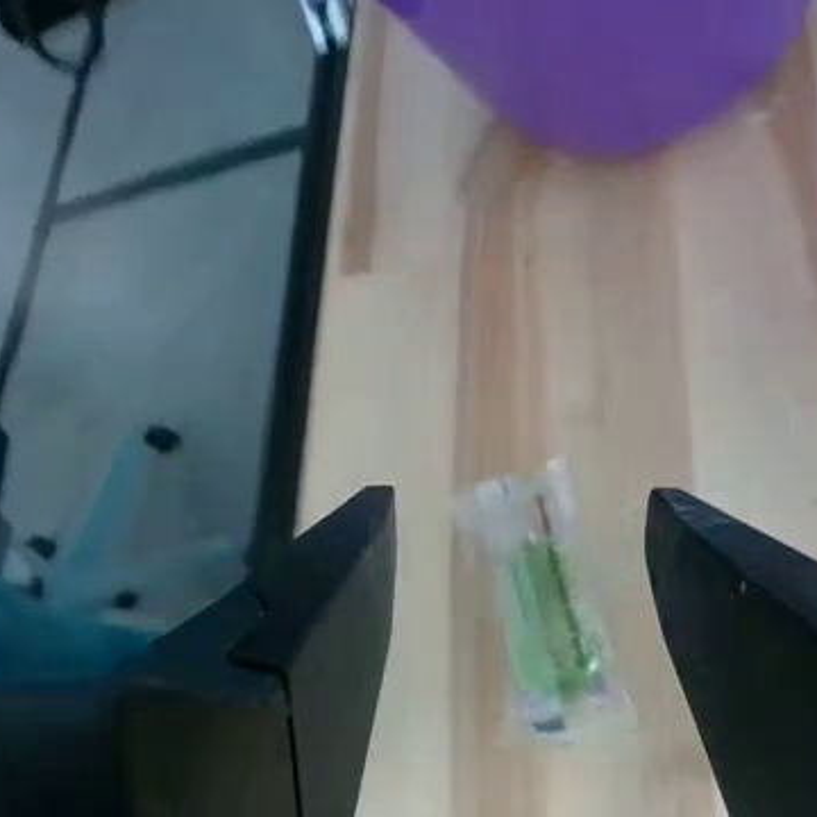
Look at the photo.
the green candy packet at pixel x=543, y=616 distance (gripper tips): 114 mm
